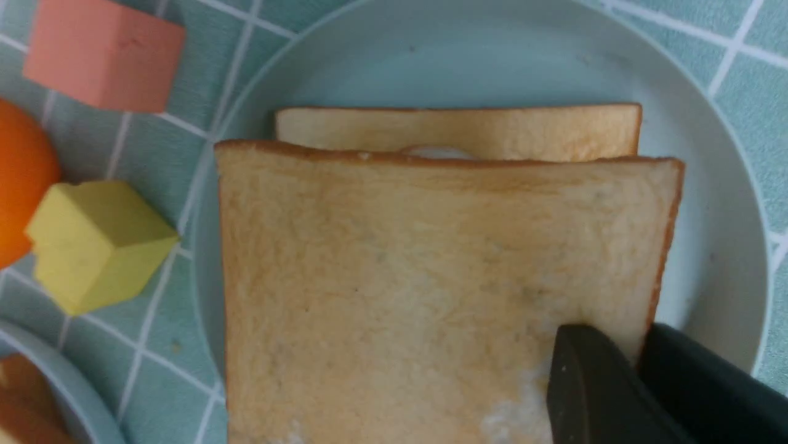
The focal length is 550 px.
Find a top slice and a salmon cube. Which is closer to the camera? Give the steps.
Top slice: pixel (399, 296), depth ≈ 11.4 cm
Salmon cube: pixel (101, 55), depth ≈ 20.7 cm
Comparison: 11.4 < 20.7
Answer: top slice
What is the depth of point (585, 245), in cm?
10.5
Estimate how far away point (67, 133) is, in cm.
25.9
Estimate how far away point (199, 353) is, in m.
0.238
